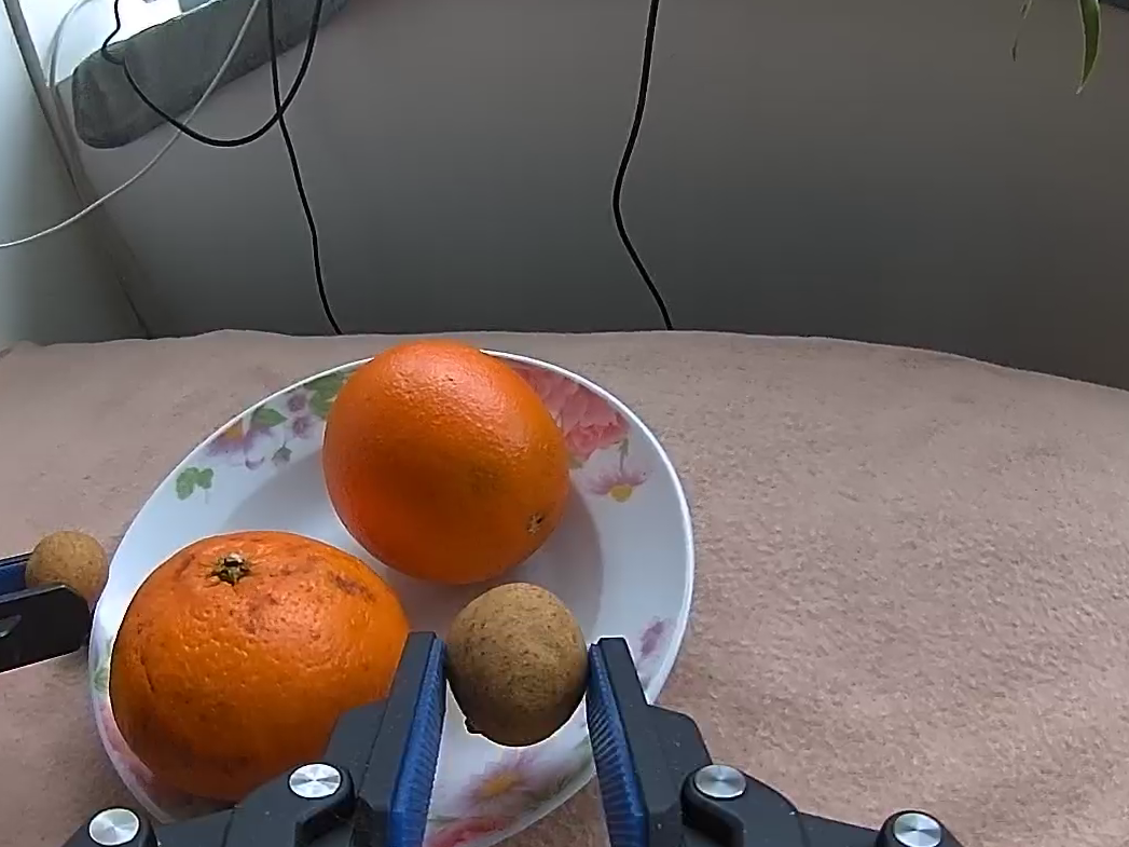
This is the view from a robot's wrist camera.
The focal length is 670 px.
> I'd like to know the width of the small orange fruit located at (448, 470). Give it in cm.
~6.1 centimetres
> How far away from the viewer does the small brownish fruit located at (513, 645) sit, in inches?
~4.5 inches
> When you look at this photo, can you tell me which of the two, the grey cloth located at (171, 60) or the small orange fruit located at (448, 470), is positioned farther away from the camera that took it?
the grey cloth
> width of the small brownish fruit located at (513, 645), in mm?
~25 millimetres
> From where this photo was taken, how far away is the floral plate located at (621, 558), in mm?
~174 millimetres
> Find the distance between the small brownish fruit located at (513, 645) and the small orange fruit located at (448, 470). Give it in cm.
~5.8 centimetres
